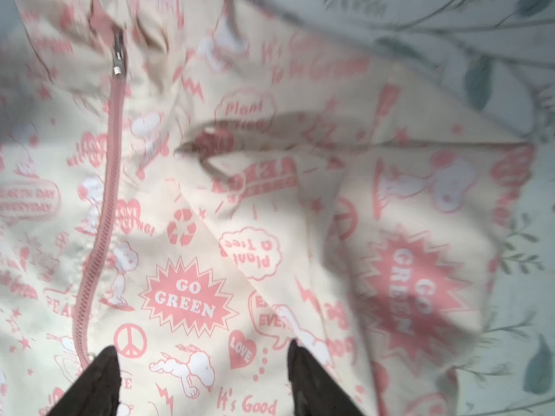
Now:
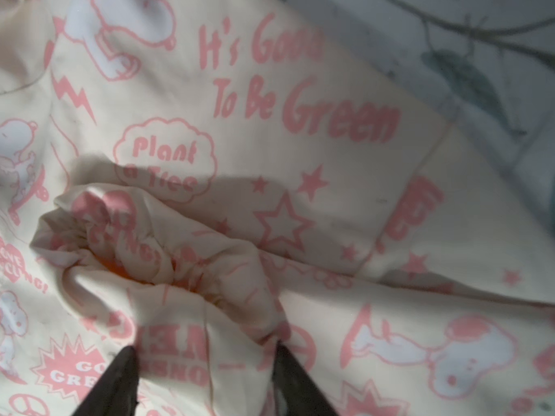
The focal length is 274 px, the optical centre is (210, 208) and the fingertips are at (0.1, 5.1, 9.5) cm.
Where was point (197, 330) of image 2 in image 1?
[287, 158]
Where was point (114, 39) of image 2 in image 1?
[219, 53]
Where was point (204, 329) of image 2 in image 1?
[291, 156]
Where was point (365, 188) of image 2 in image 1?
[360, 99]
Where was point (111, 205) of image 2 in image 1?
[218, 135]
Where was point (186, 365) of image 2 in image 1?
[282, 178]
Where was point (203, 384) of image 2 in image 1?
[294, 185]
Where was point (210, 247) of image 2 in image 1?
[279, 146]
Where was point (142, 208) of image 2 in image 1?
[236, 134]
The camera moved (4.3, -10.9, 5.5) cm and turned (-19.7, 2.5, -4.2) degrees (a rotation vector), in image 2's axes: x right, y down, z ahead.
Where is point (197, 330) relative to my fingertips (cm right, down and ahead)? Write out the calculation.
Match in image 1: (287, 158)
Lens distortion: small
With the camera's turn undone = (287, 158) rotated by (19.7, -2.5, 4.2) degrees = (291, 58)
Parallax in y = 58 - 330 = -272 px
Pixels from centre = 58 - 208 = -150 px
Depth = (focal length * move down - pixels from centre * move ahead) / parallax = (274 * (-10.9) - (-150) * 5.5) / (-272) = (-2986.6 - (-825)) / (-272) = -2161.6 / (-272) = 7.9 cm
Right of the camera ~ -0.4 cm
Down from the camera ~ 3.3 cm
From the fingertips = (right, down, depth) - fingertips = (-0.4, 3.3, 7.9) - (0.1, 5.1, 9.5) = (-0.5, -1.8, -1.6) cm
Between the fingers? no
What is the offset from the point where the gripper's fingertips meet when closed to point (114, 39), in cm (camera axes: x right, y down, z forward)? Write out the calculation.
Match in image 1: (219, 53)
Lens distortion: small, but non-square pixels can throw off triangulation
Depth by eye ~ 10.0 cm
Right of the camera ~ -3.5 cm
Down from the camera ~ -5.7 cm
From the fingertips = (right, down, depth) - fingertips = (-3.5, -5.7, 10.0) - (0.1, 5.1, 9.5) = (-3.6, -10.8, 0.5) cm
Between the fingers? no
